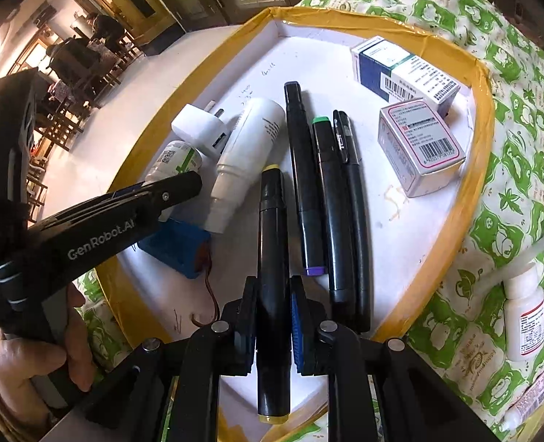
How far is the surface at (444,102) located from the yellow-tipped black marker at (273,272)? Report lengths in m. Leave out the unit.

0.14

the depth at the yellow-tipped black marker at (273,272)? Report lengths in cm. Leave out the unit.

10

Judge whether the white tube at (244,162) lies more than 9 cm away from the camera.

Yep

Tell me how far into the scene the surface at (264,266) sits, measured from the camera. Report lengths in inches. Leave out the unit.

4

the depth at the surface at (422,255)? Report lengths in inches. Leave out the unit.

4

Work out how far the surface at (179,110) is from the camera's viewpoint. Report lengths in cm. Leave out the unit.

18

